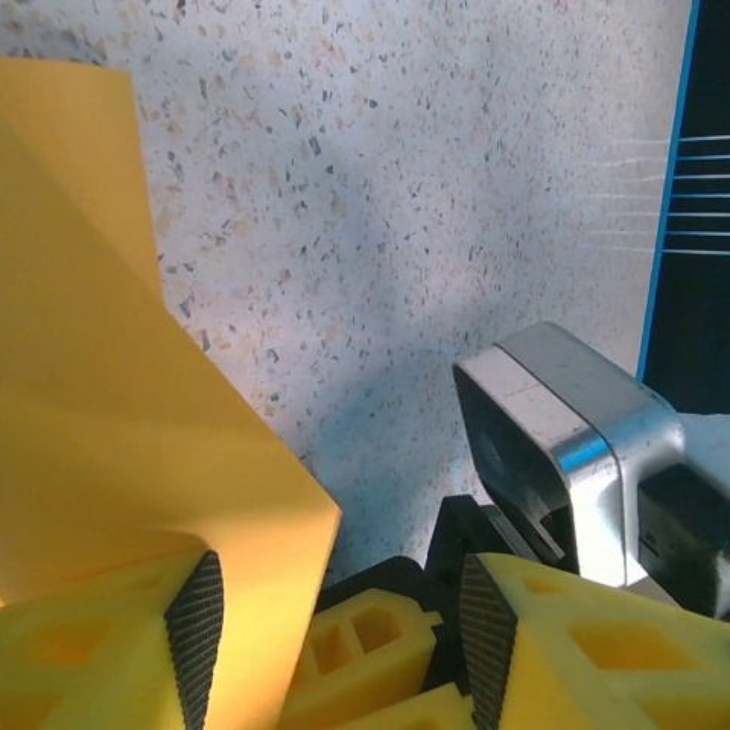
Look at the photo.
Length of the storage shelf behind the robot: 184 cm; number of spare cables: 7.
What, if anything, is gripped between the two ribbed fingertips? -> Nothing is gripped between them.
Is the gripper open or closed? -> It's open
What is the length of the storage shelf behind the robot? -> 184 cm
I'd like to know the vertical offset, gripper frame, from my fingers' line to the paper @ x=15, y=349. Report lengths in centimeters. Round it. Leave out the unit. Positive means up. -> +4
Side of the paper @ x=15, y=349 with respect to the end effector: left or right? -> left
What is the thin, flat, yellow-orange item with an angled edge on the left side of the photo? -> A sheet of paper or card
